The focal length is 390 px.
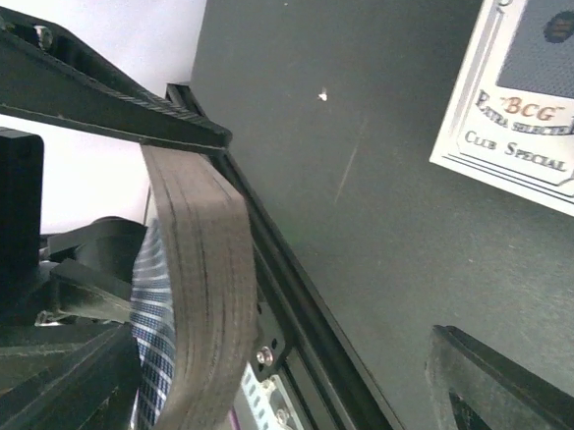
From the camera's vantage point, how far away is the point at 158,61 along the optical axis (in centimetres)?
51.0

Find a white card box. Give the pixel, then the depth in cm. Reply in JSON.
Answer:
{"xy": [527, 93], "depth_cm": 13.5}

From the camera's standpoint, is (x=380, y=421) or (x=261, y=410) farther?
(x=261, y=410)

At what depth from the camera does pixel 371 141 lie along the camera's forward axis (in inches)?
8.81

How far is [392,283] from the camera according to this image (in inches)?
8.49

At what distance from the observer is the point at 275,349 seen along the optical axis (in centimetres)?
30.2

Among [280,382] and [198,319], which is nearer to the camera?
[198,319]

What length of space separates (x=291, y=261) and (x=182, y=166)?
217mm

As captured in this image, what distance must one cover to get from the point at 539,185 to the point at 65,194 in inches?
25.02

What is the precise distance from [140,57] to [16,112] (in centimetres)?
47.0

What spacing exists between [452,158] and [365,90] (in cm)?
8.4

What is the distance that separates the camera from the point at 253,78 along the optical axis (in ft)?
1.11

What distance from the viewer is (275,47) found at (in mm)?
304

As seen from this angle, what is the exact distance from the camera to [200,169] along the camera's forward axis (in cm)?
9.1

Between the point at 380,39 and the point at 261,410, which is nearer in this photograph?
the point at 380,39

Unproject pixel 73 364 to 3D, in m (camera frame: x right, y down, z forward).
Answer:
(-0.040, 0.028, 0.069)

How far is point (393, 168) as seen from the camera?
211mm

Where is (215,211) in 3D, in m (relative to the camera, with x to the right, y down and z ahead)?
(-0.014, -0.001, 0.076)
